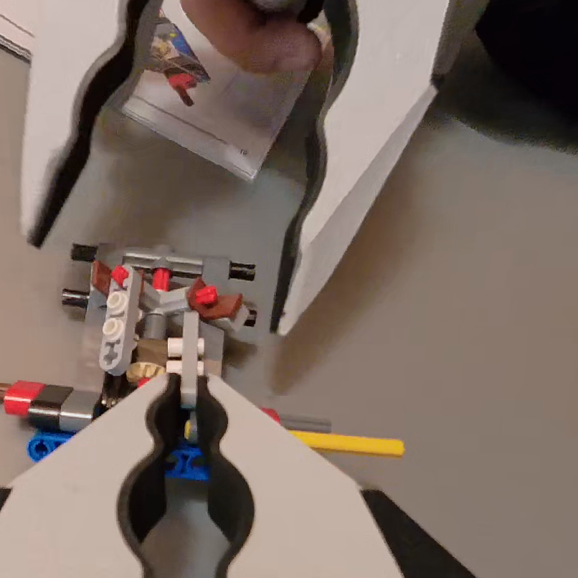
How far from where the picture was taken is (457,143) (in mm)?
295

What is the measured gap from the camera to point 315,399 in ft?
0.62

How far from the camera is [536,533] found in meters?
0.19

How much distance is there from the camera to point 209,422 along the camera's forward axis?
117 millimetres

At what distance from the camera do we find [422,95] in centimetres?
15.6

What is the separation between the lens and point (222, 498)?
0.10 meters

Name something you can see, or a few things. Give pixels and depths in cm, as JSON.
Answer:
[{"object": "thin light grey beam", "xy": [191, 351], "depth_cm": 15.1}, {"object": "yellow axle", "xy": [355, 444], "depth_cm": 15.0}, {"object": "partly built lego assembly", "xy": [160, 320], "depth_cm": 16.4}]
